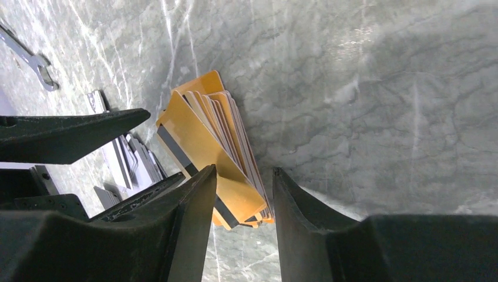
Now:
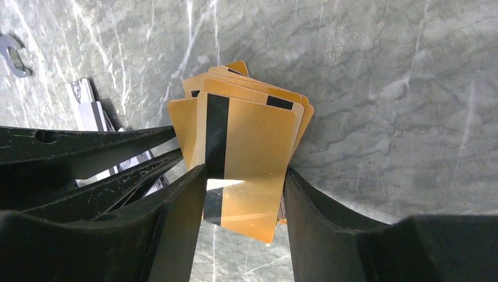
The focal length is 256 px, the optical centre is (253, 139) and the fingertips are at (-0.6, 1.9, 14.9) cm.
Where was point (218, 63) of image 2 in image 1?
[197, 73]
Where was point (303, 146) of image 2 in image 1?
[275, 149]
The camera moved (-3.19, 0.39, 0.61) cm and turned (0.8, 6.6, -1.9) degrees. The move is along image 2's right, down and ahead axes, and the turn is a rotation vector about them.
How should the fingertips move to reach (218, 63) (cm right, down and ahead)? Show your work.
Match in image 1: (197, 73)
Lens distortion: small
Corrected for the turn = (197, 73) rotated by (-0.8, -6.6, 1.9) degrees = (168, 72)
Disparity in x = 168 - 218 = -50 px
Pixels from centre = 168 - 253 = -85 px
Depth = (focal length * move right - pixels from centre * move ahead) / disparity = (256 * (-3.19) - (-85) * 0.61) / (-50) = (-816.64 - (-51.85)) / (-50) = -764.79 / (-50) = 15.3 cm
Right of the camera = (x - centre x) * depth / focal length = (218 - 253) * 15.3 / 256 = -2.1 cm
Down from the camera = (y - centre y) * depth / focal length = (63 - 139) * 15.3 / 256 = -4.5 cm
Offset = (right, down, depth) - fingertips = (-2.1, -4.5, 15.3) - (-0.6, 1.9, 14.9) = (-1.5, -6.4, 0.4) cm
Is that point where the fingertips would close? no
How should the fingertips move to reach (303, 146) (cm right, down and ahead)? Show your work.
Match in image 1: (275, 149)
Lens distortion: small
Corrected for the turn = (275, 149) rotated by (-0.8, -6.6, 1.9) degrees = (245, 153)
Disparity in x = 245 - 303 = -58 px
Pixels from centre = 245 - 253 = -8 px
Depth = (focal length * move right - pixels from centre * move ahead) / disparity = (256 * (-3.19) - (-8) * 0.61) / (-58) = (-816.64 - (-4.88)) / (-58) = -811.76 / (-58) = 14.0 cm
Right of the camera = (x - centre x) * depth / focal length = (303 - 253) * 14.0 / 256 = 2.7 cm
Down from the camera = (y - centre y) * depth / focal length = (146 - 139) * 14.0 / 256 = 0.4 cm
Offset = (right, down, depth) - fingertips = (2.7, 0.4, 14.0) - (-0.6, 1.9, 14.9) = (3.3, -1.5, -0.9) cm
Is that point where the fingertips would close? maybe
